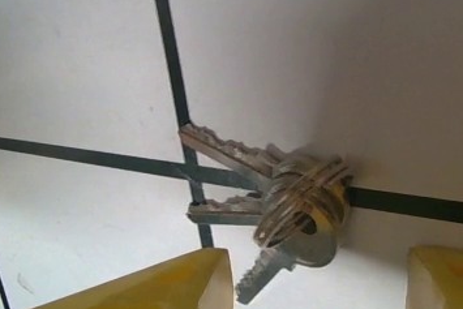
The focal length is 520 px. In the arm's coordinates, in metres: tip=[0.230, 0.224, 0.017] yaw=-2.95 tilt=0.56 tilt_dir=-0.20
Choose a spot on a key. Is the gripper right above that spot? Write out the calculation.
Key: at (281, 201)
Spot straight below the gripper: (325, 263)
Error right in the picture ≈ -0.008 m
Error up in the picture ≈ 0.012 m
Picture right, in the arm's axes = (cos(yaw), sin(yaw)) = (cos(-2.95), sin(-2.95)) = (-0.982, -0.190)
Picture up, in the arm's axes = (-sin(yaw), cos(yaw)) = (0.190, -0.982)
Move = error right * picture right + error up * picture up = -0.008 * (-0.982, -0.190) + 0.012 * (0.190, -0.982) = (0.010, -0.010) m
New position = tip + move = (0.230, 0.224) + (0.010, -0.010) = (0.240, 0.214) m
Length of the move = sqrt(0.010^2 + (-0.010)^2) = 0.014 m
Lined up (within 0.02 m)? 0.014 < 0.02, so yes
